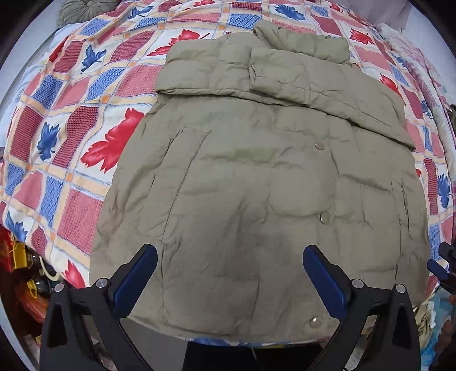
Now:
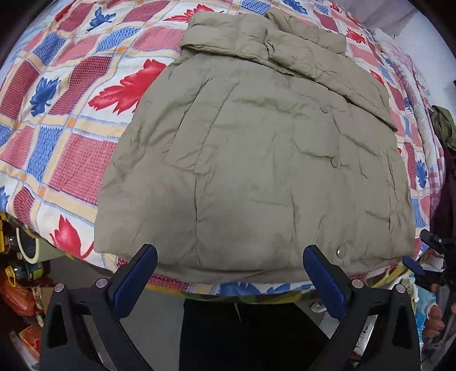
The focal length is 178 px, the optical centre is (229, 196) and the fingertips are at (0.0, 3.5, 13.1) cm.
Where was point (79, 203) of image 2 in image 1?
[81, 254]
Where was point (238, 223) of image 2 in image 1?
[198, 293]
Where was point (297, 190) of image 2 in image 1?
[266, 262]
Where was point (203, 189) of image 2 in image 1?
[169, 260]
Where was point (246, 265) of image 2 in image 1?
[206, 330]
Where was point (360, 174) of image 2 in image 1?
[361, 223]
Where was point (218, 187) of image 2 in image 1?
[182, 258]
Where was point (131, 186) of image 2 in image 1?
[112, 252]
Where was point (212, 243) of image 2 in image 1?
[175, 308]
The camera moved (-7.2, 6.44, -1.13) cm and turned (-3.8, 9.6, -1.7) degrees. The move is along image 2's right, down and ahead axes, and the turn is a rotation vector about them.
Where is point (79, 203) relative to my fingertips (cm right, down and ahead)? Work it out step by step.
In image 1: (81, 254)
Lens distortion: too large to triangulate
Depth by eye ≈ 17.8 cm
Right of the camera ≈ -20.5 cm
Down from the camera ≈ 1.0 cm
From the fingertips = (right, down, depth) − fingertips = (-20.5, 1.0, 17.8) − (0.0, 3.5, 13.1) = (-20.5, -2.5, 4.7) cm
Is that point where the fingertips would close? no
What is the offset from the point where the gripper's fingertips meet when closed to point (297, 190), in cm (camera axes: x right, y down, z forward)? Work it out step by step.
In image 1: (266, 262)
Lens distortion: small
Without the rotation = (266, 262) rotated by (3.8, -9.6, 1.7) degrees = (233, 248)
Disparity in x = 233 − 297 = -64 px
Pixels from centre = 233 − 229 = 4 px
Depth = (focal length × move right − pixels from centre × move ahead) ÷ disparity = (178 × (-7.2) − 4 × (-1.13)) ÷ (-64) = (-1281.6 − (-4.52)) ÷ (-64) = -1277.08 ÷ (-64) = 20.0 cm
Right of the camera ≈ 8.1 cm
Down from the camera ≈ -0.7 cm
From the fingertips = (right, down, depth) − fingertips = (8.1, -0.7, 20.0) − (0.0, 3.5, 13.1) = (8.1, -4.2, 6.9) cm
Is that point where the fingertips would close? no
